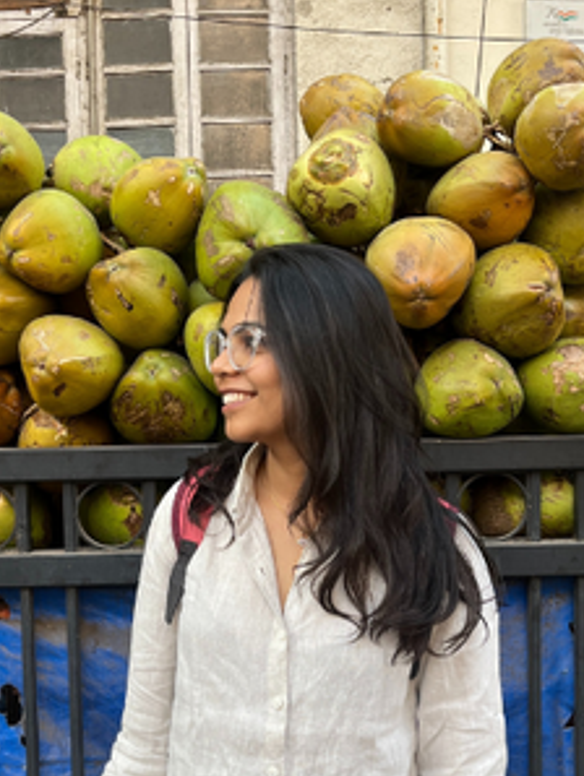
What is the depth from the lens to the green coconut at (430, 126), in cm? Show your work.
Edge pixels: (377, 120), (484, 120)
Actual size across the line of sight ≈ 21.0 cm
Size in the image = 484 − 377 = 107 px
Focal length ≈ 1090 px
Distance = focal length × actual size ÷ size in the image = 1090 × 21.0 ÷ 107 = 213.9 cm
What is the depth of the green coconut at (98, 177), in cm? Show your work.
Edge pixels: (124, 142), (87, 208)
Actual size across the line of sight ≈ 16.3 cm
Size in the image = √((124 − 87)² + (208 − 142)²) = 76 px
Distance = focal length × actual size ÷ size in the image = 1090 × 16.3 ÷ 76 = 233.8 cm
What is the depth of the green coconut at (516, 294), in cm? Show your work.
Edge pixels: (514, 242), (514, 359)
Actual size across the line of sight ≈ 22.3 cm
Size in the image = 359 − 242 = 117 px
Distance = focal length × actual size ÷ size in the image = 1090 × 22.3 ÷ 117 = 207.8 cm
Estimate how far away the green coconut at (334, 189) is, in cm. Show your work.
Edge pixels: (343, 128), (343, 248)
Actual size across the line of sight ≈ 22.7 cm
Size in the image = 248 − 128 = 120 px
Distance = focal length × actual size ÷ size in the image = 1090 × 22.7 ÷ 120 = 206.2 cm
